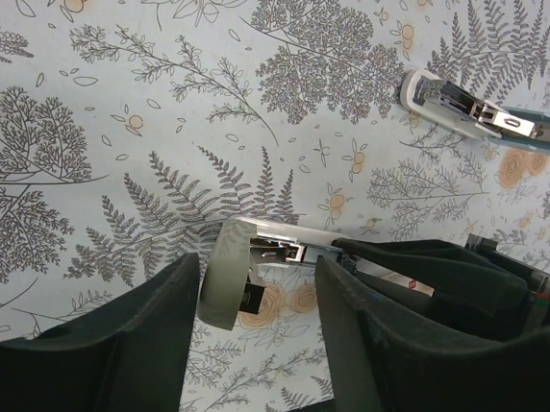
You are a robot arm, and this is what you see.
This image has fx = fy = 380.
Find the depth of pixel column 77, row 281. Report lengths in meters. It's roughly 0.218 m from the lens.
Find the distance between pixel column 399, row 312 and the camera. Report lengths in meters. Estimated at 0.090 m.
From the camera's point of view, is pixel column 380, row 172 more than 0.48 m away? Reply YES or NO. NO.
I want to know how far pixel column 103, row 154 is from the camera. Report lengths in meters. Maybe 0.207 m.
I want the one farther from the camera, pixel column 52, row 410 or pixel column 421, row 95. Looks like pixel column 421, row 95.
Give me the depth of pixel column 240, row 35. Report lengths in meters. The depth is 0.224 m.
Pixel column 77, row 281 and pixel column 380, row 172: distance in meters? Around 0.231 m.
